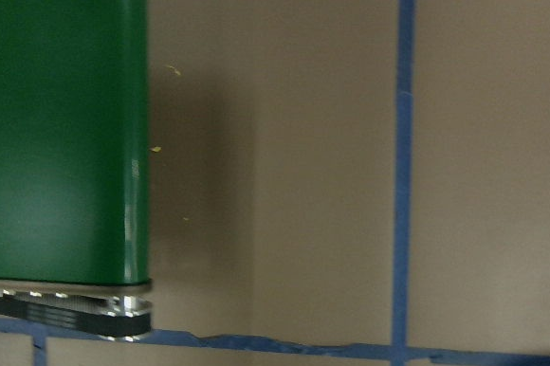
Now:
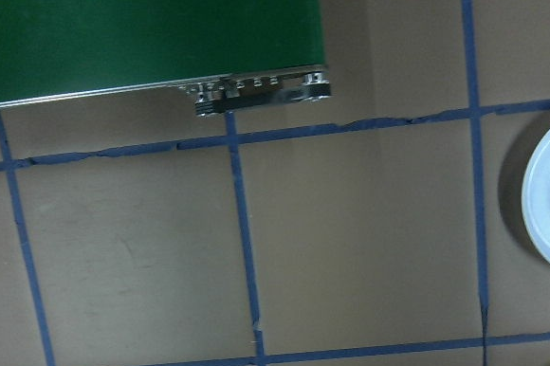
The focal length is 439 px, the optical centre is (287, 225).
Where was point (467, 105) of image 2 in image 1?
[388, 342]
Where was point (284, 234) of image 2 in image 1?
out of view
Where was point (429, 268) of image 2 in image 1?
out of view
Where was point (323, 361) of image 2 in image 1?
out of view
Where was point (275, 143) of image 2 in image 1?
[100, 344]
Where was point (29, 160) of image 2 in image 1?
out of view
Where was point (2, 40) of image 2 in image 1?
out of view
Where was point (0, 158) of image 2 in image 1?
out of view
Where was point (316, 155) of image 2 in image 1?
out of view
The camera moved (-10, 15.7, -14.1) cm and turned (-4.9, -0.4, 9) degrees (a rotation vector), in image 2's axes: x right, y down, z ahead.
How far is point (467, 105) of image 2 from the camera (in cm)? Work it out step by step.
Same point in image 1: (388, 342)
Lens distortion: small
Corrected for the turn = (388, 342) rotated by (4.9, 0.4, -9) degrees = (403, 286)
Parallax in y = 286 - 105 = 181 px
Pixels from centre = 286 - 225 = 61 px
Depth = (focal length · move down - pixels from centre · move ahead) / parallax = (439 · 15.7 - 61 · (-14.1)) / 181 = (6892.3 - (-860.1)) / 181 = 7752.4 / 181 = 42.8 cm
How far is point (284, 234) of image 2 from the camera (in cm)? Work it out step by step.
Same point in image 1: out of view, so can't triangulate
Depth ≈ 46.0 cm
